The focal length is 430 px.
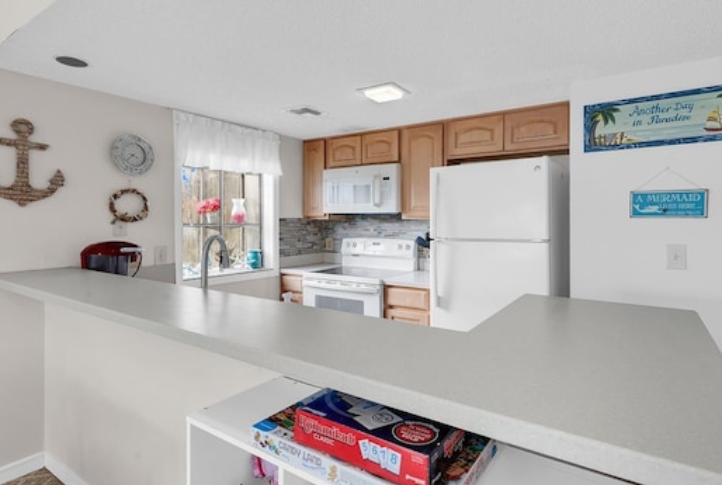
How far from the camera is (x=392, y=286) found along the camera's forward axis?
323 cm

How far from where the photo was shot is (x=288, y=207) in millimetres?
3843

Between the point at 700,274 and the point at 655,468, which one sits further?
the point at 700,274

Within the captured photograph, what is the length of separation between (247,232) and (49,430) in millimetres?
1927

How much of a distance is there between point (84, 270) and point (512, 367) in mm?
2182

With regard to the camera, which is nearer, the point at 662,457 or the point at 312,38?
the point at 662,457

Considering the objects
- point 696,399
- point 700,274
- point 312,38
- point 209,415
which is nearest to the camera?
point 696,399

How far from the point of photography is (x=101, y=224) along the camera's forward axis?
2418 millimetres

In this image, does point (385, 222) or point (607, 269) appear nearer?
point (607, 269)

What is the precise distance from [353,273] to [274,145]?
128 cm

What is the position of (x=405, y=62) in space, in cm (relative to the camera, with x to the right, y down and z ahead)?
(21, -85, 199)

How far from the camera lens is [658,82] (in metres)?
2.14

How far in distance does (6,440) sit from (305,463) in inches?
85.4

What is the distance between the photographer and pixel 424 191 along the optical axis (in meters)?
3.33

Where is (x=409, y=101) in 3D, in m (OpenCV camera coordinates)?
(0.30, -0.88, 2.64)

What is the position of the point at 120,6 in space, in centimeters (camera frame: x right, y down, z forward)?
(-85, -83, 142)

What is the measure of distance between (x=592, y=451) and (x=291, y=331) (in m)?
0.67

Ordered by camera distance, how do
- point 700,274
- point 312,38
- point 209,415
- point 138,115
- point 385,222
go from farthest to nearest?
point 385,222 → point 138,115 → point 700,274 → point 312,38 → point 209,415

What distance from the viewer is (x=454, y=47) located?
1808mm

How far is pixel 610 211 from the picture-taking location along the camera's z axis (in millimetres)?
2289

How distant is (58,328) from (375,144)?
255cm

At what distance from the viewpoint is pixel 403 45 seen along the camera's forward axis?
5.87ft

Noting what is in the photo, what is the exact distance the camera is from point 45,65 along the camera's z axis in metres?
1.96
